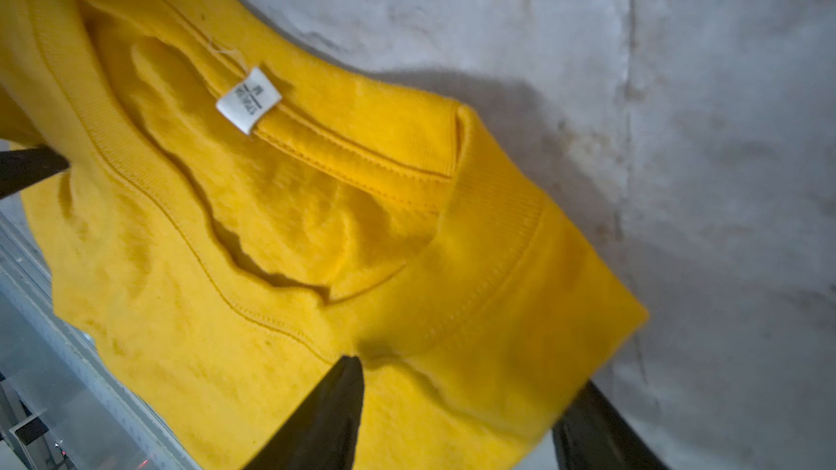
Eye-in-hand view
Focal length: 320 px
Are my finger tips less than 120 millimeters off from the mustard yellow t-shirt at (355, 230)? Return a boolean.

True

